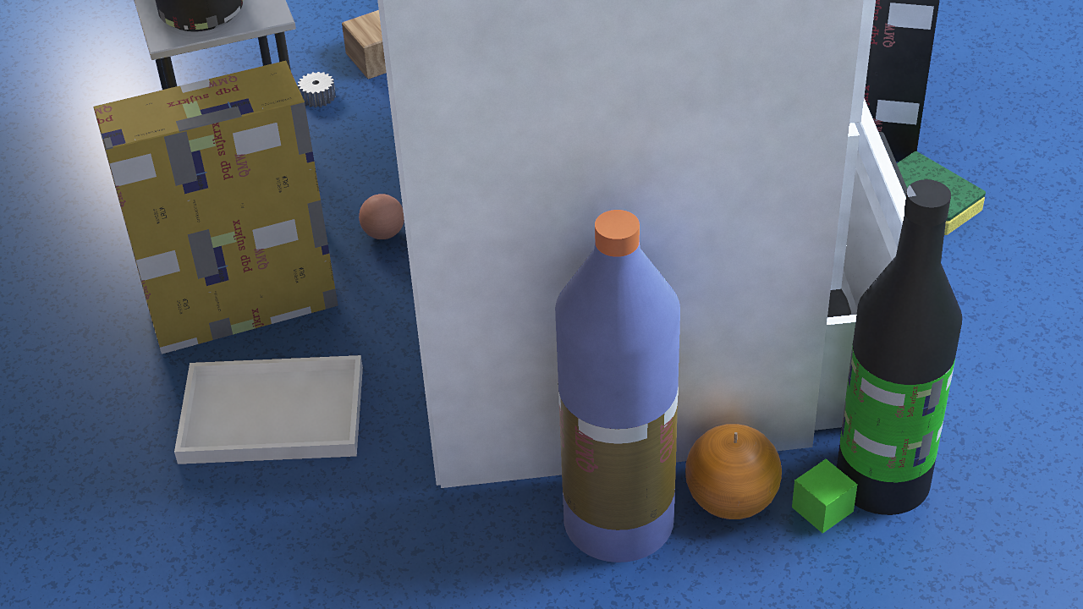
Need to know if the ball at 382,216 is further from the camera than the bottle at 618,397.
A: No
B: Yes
B
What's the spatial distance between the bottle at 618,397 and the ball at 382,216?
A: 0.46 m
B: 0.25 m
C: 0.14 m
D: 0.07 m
A
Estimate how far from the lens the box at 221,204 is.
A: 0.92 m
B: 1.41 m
B
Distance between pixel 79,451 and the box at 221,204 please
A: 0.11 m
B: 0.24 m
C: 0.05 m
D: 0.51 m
B
